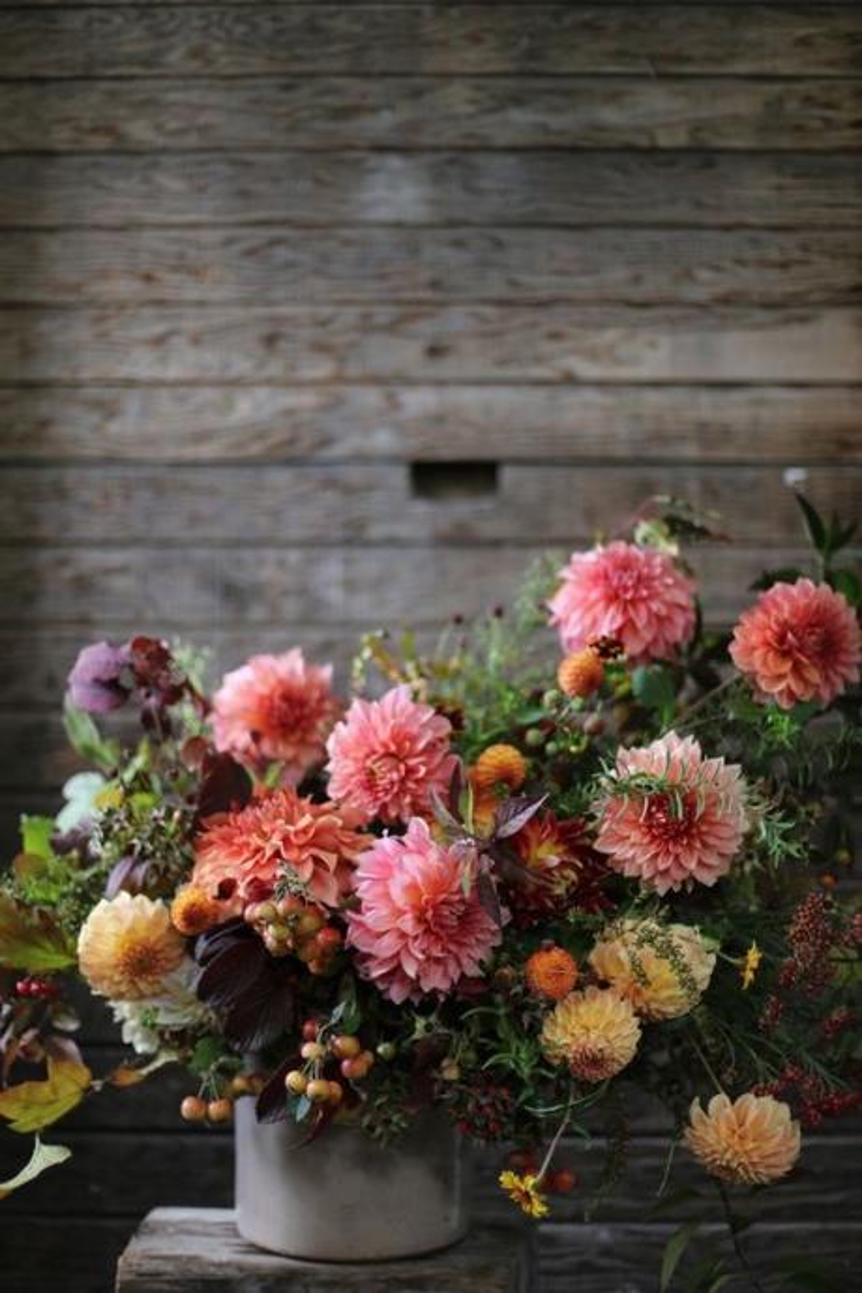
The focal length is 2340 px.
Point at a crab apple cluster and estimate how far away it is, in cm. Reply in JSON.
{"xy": [297, 932], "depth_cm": 151.8}
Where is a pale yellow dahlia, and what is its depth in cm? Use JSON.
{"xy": [654, 966], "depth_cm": 152.3}
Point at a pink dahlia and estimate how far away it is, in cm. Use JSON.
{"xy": [418, 917], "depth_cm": 150.9}
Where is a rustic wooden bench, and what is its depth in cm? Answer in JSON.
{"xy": [259, 1271], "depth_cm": 158.5}
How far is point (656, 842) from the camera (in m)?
1.55
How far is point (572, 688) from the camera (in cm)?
166.7
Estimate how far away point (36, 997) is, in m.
1.65
